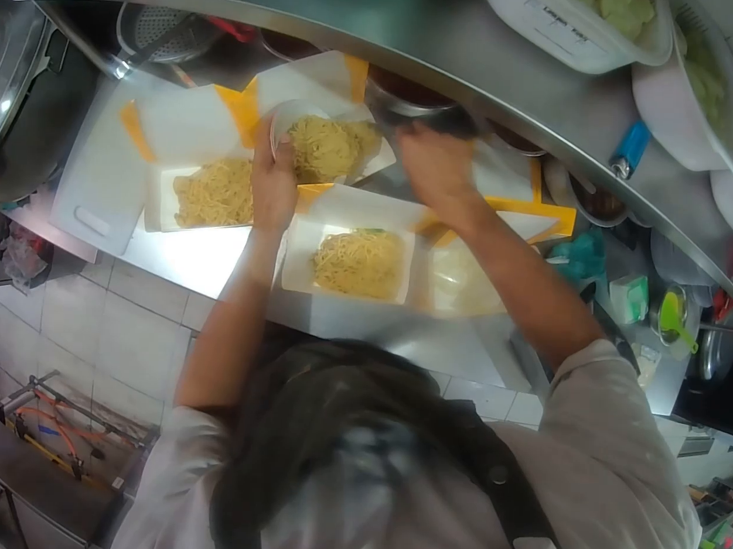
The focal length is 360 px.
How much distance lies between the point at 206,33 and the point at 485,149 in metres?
0.581

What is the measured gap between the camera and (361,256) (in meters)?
0.590

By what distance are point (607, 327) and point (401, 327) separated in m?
0.407

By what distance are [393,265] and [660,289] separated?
803 millimetres

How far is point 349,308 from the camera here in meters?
0.609

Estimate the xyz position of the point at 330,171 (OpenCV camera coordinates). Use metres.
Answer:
(-0.055, -0.155, 0.530)

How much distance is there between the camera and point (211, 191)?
543 mm

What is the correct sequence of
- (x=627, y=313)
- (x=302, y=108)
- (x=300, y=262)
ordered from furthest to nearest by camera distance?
(x=627, y=313) > (x=300, y=262) > (x=302, y=108)

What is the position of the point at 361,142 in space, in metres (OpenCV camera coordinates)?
(-0.010, -0.214, 0.558)

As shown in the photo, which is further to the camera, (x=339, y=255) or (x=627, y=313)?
(x=627, y=313)

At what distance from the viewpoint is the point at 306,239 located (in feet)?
1.936

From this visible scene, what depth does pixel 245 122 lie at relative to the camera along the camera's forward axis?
0.456m

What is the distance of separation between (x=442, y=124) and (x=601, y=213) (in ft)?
1.210

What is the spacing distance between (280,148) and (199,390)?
0.311 meters

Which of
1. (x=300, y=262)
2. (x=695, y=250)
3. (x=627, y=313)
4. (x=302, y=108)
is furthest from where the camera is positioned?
(x=627, y=313)

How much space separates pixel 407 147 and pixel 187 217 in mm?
383

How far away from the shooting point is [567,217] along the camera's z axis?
1.825 ft

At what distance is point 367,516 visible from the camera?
0.190 m

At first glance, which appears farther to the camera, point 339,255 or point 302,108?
point 339,255

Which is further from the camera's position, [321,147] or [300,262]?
[300,262]

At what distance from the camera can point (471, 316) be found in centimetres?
66.0

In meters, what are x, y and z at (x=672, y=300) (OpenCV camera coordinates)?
(0.841, 0.086, 0.725)

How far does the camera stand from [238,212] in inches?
21.93
